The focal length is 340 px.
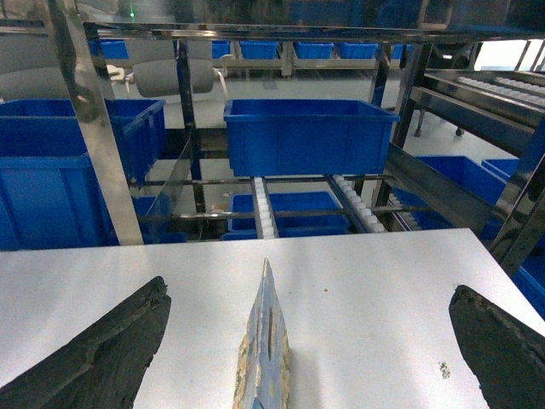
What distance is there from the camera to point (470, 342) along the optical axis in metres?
0.09

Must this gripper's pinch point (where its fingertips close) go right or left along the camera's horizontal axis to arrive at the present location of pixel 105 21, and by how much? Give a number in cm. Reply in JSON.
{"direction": "left", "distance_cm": 18.8}

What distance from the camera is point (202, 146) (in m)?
1.19

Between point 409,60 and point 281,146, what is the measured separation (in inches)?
20.08

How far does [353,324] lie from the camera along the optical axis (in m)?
0.42

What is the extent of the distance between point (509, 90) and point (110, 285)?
3.910ft

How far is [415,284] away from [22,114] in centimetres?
123.3

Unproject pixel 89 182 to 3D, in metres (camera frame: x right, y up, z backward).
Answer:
(-0.305, 0.048, -0.544)

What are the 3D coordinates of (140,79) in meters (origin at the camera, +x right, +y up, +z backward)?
(-0.683, 0.645, -1.650)

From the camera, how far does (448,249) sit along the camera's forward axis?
1.794 ft

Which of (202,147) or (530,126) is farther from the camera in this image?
(202,147)

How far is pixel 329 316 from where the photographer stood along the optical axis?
431mm

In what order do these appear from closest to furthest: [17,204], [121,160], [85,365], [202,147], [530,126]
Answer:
1. [85,365]
2. [121,160]
3. [17,204]
4. [530,126]
5. [202,147]

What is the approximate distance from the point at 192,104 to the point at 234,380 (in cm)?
92.3

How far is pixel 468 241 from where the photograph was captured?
1.862 feet

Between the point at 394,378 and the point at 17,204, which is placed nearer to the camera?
the point at 394,378

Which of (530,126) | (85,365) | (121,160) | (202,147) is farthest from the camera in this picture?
(202,147)

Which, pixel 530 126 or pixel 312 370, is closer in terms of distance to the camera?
pixel 312 370

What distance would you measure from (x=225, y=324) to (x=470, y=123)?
771 millimetres

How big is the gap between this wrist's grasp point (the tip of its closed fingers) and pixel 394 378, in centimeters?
33.0

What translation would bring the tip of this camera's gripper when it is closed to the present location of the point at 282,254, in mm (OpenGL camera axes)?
(-7, -40, -418)

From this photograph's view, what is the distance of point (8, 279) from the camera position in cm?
46.8

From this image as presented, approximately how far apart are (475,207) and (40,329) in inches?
30.91

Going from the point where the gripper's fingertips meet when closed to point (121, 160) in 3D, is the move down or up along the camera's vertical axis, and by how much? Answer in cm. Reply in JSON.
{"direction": "up", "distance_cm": 9.0}

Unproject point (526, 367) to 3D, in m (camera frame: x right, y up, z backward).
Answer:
(0.053, -0.033, -0.074)

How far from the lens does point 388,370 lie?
37.5 cm

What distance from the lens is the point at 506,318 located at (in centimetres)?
8.4
